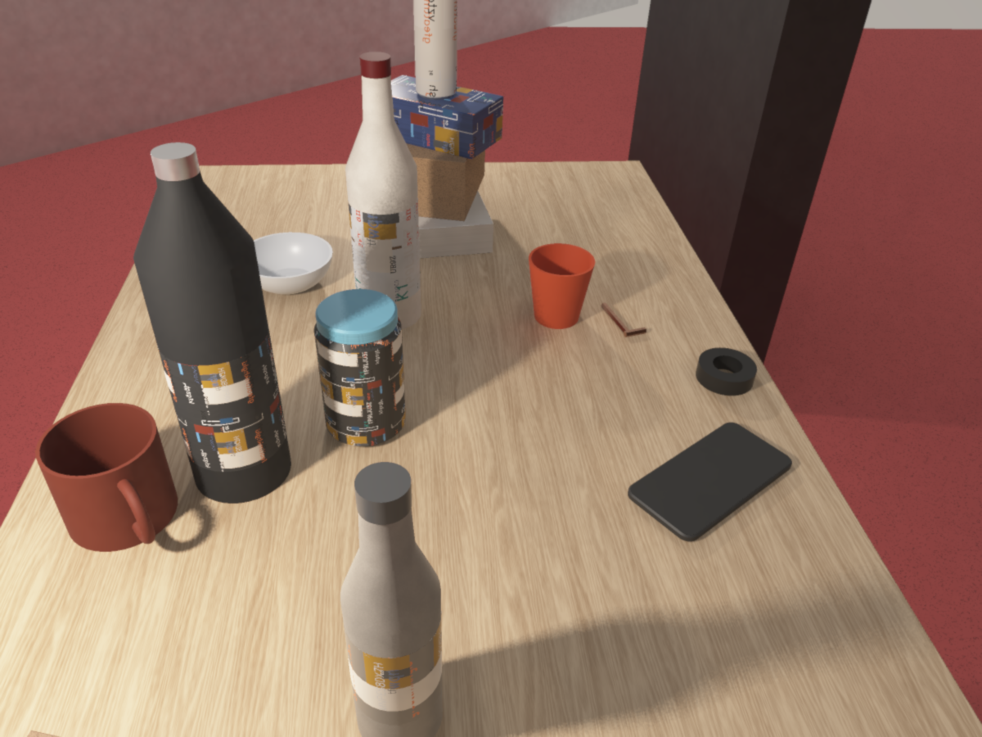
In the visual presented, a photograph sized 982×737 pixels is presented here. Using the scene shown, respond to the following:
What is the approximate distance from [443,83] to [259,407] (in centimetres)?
53.8

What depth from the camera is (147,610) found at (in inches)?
24.54

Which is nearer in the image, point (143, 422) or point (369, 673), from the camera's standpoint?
point (369, 673)

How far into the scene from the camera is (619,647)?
61.0 centimetres

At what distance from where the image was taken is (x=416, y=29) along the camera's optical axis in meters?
0.982

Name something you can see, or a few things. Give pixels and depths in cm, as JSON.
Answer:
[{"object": "jar", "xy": [361, 366], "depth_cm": 71.2}, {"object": "hex key", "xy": [620, 324], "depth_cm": 94.8}]

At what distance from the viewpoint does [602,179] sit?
4.236 ft

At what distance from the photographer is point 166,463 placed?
0.686 m

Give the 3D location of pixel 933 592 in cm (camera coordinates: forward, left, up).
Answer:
(160.4, -88.9, -45.0)

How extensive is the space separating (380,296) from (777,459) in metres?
0.410

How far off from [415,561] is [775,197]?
1.492 metres

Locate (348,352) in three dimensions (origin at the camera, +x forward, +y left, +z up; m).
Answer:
(0.702, 0.126, 0.014)

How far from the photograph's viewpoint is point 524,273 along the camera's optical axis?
41.32 inches

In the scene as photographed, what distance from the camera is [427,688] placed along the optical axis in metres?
0.506

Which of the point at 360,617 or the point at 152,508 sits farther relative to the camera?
the point at 152,508

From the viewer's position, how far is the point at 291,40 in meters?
3.709

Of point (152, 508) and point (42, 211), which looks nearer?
point (152, 508)

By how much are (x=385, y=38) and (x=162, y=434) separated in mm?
3739
